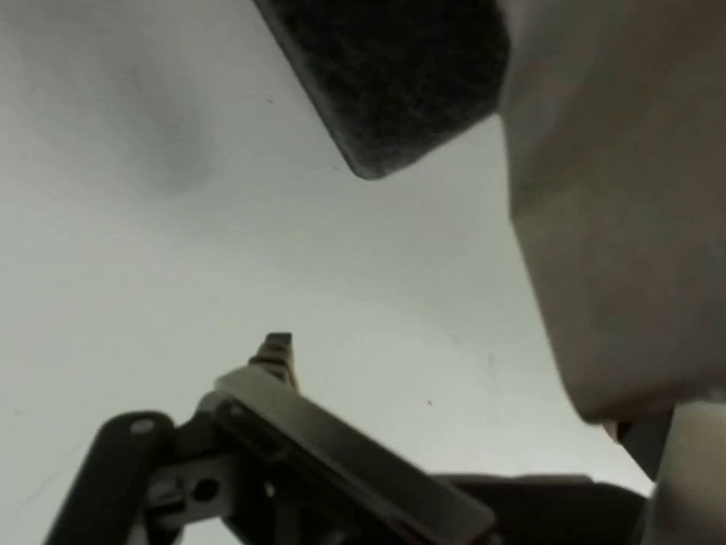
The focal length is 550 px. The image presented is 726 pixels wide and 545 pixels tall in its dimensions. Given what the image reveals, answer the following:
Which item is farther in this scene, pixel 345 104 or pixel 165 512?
pixel 345 104

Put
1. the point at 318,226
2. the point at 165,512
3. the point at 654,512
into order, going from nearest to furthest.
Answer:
the point at 654,512
the point at 165,512
the point at 318,226

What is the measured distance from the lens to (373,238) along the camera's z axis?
18.5cm

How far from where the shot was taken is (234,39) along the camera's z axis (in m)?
0.159

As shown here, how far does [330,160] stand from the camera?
17.5 cm

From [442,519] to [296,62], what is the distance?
108mm

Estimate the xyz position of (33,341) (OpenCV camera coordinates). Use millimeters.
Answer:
(-109, 23, 180)

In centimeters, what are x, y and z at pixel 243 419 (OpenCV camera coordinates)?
(-2.4, 2.9, 10.8)

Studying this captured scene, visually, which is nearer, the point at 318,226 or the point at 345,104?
the point at 345,104

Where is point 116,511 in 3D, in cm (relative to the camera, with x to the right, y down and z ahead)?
(-3.7, 3.6, 8.1)

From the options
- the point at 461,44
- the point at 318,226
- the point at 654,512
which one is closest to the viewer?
the point at 654,512

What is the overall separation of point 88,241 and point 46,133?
3.4 cm

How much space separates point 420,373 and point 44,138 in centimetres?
14.6

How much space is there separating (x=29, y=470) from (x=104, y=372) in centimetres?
5.0

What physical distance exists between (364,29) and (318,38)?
0.037ft

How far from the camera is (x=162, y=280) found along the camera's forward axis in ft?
0.589

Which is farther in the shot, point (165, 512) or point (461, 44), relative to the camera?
point (461, 44)

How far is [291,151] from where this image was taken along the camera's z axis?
0.565 ft

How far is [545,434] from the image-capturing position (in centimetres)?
22.3

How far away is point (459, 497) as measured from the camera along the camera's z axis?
0.078 m

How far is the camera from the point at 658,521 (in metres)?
0.076

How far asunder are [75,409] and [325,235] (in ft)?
0.352

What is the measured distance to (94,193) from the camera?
0.549 ft
